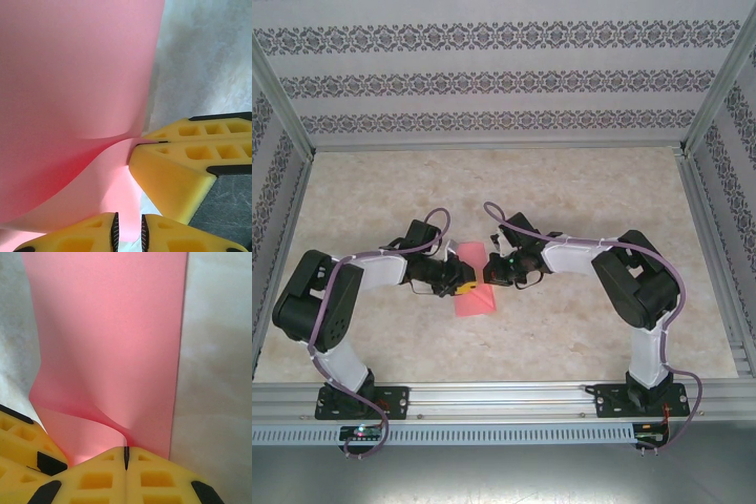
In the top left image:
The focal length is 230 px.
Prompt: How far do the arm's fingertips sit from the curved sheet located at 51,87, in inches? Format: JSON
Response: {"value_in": 2.4}

